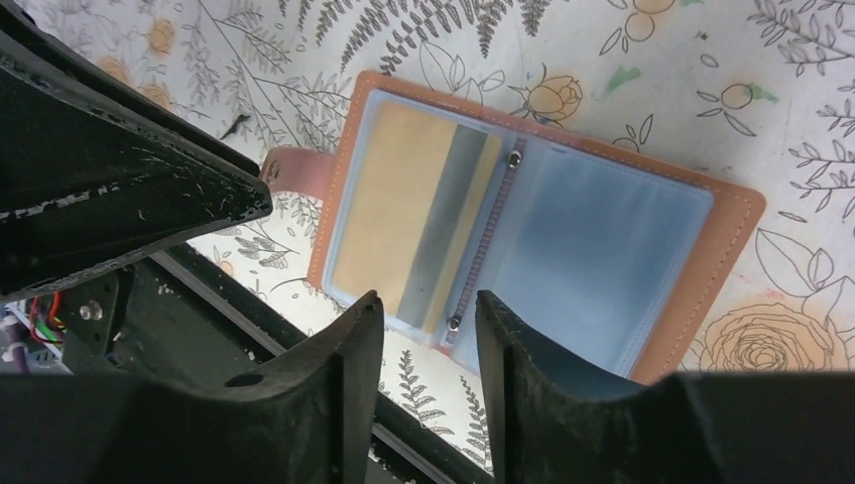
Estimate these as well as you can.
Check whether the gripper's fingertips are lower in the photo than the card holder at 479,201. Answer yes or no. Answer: Yes.
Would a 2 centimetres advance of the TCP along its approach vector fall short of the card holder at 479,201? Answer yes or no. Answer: Yes.
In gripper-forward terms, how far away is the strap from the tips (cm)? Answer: 8.3
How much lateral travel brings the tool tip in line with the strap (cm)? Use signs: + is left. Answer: 6.4
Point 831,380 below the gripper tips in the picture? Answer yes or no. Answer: Yes.
